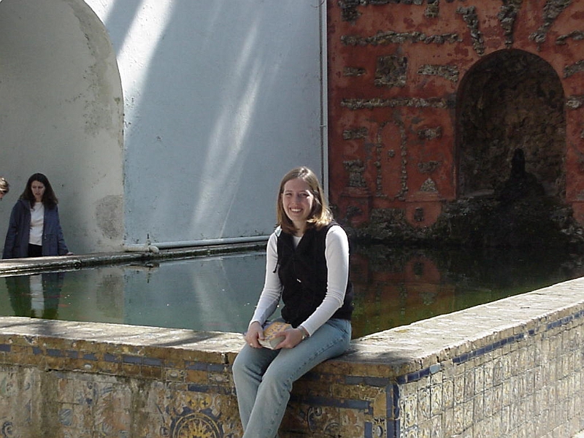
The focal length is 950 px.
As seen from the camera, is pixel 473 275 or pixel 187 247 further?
pixel 187 247

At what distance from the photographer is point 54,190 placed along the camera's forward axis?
9172 mm

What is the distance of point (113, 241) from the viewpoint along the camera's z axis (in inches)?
347

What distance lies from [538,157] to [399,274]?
4453 mm

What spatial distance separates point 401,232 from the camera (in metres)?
11.2

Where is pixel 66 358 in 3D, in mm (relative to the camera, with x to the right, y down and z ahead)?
(-802, 498, 3377)

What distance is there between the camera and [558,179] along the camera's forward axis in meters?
11.0

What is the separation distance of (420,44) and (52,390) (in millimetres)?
8419

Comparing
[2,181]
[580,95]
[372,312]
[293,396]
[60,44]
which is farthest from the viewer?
[580,95]

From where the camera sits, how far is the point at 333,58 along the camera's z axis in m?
11.6

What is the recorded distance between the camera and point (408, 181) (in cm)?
1120

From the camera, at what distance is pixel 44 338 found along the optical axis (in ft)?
11.2

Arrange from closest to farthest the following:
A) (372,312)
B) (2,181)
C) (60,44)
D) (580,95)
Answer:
(372,312), (2,181), (60,44), (580,95)

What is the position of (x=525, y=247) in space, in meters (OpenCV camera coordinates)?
(2.59, 0.32, 10.49)

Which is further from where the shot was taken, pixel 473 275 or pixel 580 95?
pixel 580 95

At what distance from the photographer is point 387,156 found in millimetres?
11305

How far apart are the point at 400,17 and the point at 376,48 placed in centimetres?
46

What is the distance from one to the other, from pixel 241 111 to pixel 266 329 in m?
7.30

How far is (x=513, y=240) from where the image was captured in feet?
34.9

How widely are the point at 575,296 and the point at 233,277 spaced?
10.6 feet

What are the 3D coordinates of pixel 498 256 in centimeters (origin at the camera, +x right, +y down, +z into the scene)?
(206, 37, 944)

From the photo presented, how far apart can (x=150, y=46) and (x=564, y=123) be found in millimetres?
4988

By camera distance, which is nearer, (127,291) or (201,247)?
(127,291)
